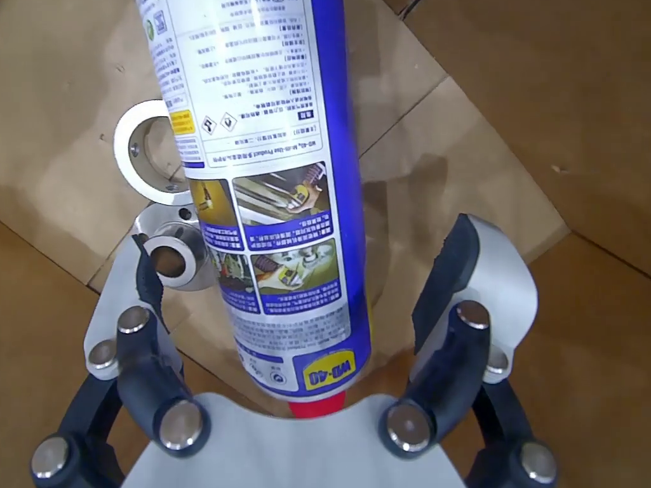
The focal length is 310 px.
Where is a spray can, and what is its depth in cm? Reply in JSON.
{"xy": [238, 137], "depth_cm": 8.2}
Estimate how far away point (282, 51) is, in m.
0.077
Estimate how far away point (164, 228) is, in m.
0.162
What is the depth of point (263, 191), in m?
0.087
